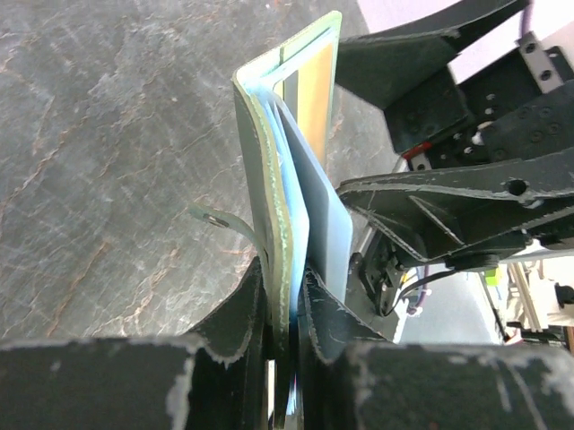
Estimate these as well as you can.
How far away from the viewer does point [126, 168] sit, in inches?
9.1 inches.
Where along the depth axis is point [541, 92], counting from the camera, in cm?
19.9 centimetres.
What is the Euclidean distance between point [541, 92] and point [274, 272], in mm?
185 millimetres.
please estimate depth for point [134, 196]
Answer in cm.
23.1 centimetres.
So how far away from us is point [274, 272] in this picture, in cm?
9.9 centimetres.
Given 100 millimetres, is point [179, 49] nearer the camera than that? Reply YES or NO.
NO.
